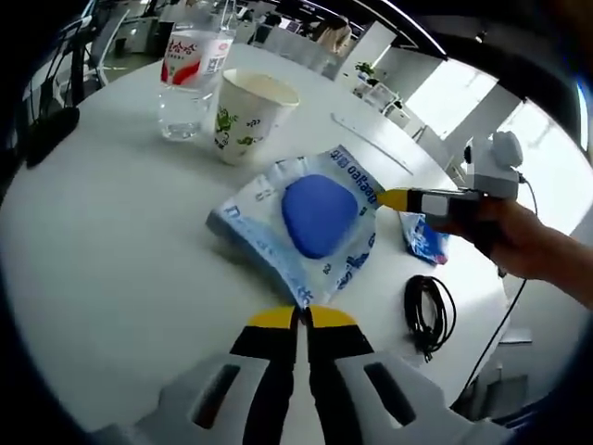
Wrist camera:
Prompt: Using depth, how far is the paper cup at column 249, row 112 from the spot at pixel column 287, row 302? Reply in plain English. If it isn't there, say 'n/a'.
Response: Best guess: 14.4 cm.

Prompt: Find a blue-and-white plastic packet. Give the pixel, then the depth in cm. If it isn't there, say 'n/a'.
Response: column 320, row 218, 17.8 cm

